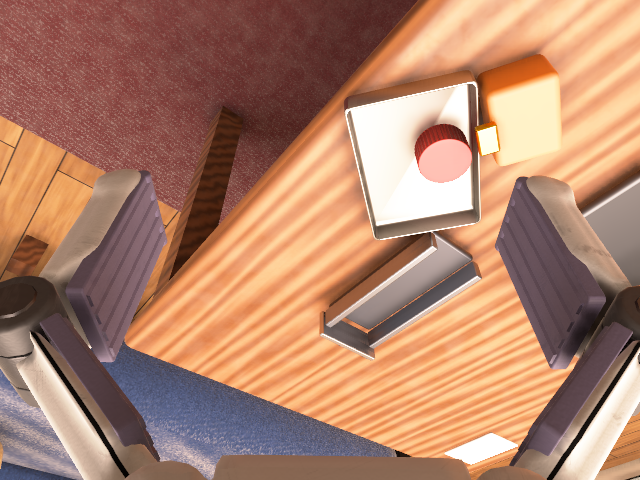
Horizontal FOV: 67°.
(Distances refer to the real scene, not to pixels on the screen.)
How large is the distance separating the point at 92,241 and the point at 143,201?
0.021 m

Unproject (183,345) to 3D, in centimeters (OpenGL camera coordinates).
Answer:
(-24.4, -18.9, -86.9)

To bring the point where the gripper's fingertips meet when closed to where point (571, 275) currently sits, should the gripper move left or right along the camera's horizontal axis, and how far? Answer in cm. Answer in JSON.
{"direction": "right", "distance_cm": 4.9}

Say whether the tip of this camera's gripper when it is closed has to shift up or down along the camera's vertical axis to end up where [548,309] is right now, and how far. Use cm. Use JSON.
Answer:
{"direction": "down", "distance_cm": 2.5}

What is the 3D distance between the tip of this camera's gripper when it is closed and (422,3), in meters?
0.431

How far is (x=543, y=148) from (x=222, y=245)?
1.421ft

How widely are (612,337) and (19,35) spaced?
5.101 feet

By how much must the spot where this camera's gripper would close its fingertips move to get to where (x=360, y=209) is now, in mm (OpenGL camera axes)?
(51, 32, -514)

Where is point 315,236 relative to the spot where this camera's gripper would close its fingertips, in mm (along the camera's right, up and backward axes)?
(-10, -4, -548)

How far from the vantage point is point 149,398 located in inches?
66.37

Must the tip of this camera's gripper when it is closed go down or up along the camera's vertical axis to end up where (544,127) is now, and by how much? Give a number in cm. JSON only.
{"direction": "up", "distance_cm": 10.7}

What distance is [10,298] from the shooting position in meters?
0.091

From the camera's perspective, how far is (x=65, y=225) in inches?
68.83

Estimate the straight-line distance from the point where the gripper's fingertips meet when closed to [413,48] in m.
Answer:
0.421

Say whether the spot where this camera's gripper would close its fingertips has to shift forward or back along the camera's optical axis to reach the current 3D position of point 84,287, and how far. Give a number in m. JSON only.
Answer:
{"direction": "back", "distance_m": 0.040}

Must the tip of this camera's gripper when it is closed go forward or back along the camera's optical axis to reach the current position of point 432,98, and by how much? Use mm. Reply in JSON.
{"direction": "forward", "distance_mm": 400}

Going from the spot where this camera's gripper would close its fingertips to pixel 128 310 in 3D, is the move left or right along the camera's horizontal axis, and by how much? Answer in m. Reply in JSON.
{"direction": "left", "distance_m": 0.049}

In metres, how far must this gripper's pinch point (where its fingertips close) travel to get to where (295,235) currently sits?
0.548

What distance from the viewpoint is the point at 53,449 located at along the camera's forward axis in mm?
1782

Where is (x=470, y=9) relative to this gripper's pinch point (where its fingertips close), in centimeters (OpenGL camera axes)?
(14.4, 21.6, -33.8)
